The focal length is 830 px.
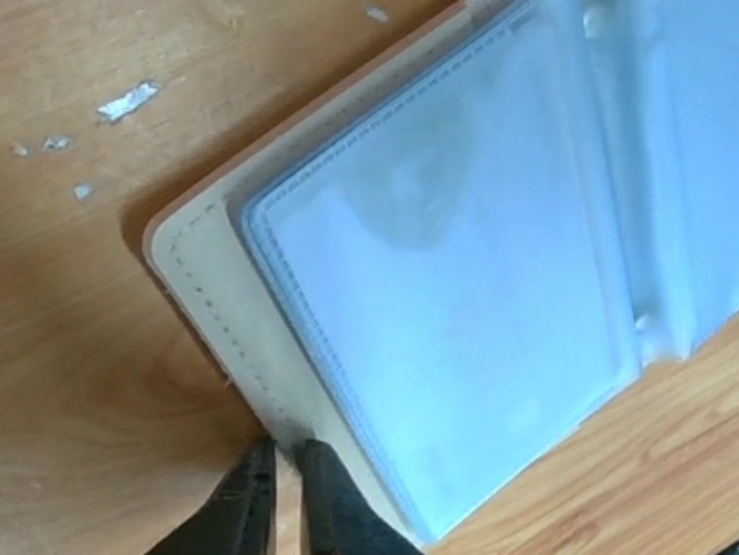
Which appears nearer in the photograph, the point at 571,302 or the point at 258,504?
the point at 258,504

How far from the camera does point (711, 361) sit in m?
0.22

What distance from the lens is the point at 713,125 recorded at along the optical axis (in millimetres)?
162

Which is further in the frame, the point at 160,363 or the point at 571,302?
the point at 571,302

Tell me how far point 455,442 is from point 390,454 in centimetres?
1.6

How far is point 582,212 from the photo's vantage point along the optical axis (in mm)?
156

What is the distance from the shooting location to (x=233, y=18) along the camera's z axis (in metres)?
0.11

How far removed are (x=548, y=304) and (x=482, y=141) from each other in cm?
4.0

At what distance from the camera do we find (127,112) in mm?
108

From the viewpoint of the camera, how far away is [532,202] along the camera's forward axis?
0.487 ft

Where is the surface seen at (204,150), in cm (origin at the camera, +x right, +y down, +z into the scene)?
(-2.3, -1.8, 11.7)

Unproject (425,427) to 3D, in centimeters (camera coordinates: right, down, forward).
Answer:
(1.0, 2.9, 15.7)

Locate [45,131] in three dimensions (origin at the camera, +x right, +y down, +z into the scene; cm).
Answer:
(-4.1, -1.8, 10.4)

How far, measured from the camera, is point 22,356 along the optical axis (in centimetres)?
11.4

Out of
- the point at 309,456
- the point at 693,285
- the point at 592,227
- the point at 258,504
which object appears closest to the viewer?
the point at 258,504

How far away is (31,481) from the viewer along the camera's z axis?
0.12 m

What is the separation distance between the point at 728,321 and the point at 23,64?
177 millimetres

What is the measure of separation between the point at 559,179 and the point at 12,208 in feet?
0.30

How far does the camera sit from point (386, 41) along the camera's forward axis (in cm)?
12.6

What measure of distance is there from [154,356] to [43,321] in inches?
0.74

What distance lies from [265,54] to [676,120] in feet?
0.26

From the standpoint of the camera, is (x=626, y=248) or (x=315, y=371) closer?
(x=315, y=371)

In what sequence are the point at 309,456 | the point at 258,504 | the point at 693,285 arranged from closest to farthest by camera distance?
the point at 258,504 → the point at 309,456 → the point at 693,285
